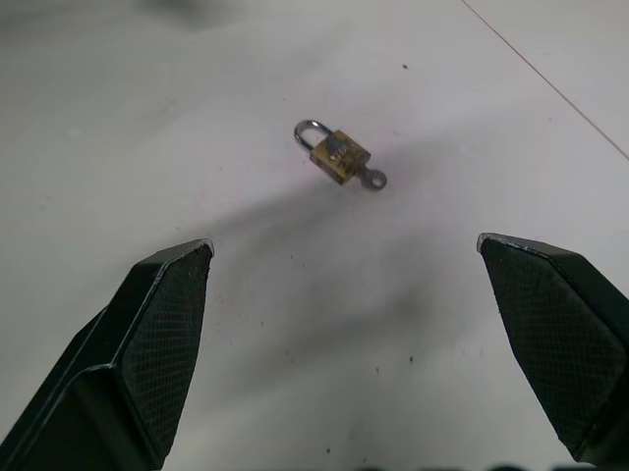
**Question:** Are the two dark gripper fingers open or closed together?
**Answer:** Open, spread apart

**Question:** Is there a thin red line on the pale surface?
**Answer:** Yes, at the upper right

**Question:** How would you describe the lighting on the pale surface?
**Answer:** Dim and uneven, with soft shadows

**Question:** Tell me the distance from the viewpoint to the padlock at pixel (337, 154). Answer in centimetres. Digits only.
**Answer:** 20

